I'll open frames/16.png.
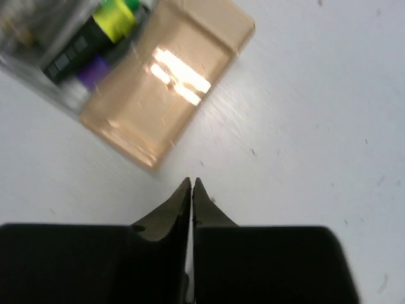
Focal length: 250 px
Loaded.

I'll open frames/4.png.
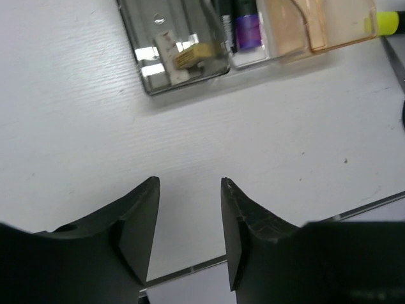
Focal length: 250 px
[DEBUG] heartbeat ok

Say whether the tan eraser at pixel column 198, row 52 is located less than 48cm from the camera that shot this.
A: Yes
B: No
A
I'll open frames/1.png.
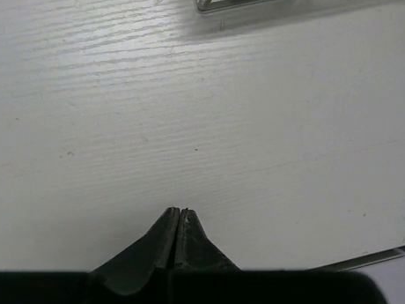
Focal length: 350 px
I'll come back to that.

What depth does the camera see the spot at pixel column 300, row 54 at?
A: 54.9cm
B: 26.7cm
B
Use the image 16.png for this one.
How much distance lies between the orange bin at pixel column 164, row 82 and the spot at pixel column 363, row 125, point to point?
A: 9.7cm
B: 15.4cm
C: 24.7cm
C
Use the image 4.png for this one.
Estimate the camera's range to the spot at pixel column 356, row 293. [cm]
2.9cm
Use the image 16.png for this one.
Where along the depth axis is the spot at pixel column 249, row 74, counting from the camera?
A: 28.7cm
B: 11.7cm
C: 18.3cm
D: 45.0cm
A
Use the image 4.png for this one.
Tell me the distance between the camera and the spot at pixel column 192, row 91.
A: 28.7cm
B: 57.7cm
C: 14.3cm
A
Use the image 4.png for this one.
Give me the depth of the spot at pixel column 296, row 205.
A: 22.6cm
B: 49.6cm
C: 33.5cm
C
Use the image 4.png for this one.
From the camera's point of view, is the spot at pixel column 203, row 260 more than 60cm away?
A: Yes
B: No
B
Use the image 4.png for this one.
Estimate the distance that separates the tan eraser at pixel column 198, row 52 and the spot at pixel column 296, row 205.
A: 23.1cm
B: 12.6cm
A
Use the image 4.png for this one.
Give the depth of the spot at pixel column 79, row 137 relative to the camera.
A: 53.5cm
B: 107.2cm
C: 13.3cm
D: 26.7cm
D
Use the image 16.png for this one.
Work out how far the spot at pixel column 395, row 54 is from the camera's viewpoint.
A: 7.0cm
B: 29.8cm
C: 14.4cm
B
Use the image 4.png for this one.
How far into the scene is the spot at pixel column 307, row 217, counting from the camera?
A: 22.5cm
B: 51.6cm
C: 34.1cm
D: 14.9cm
C
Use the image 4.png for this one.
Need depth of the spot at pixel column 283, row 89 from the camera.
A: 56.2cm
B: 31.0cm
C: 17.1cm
B
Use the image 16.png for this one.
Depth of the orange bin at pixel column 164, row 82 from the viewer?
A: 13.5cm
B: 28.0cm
B
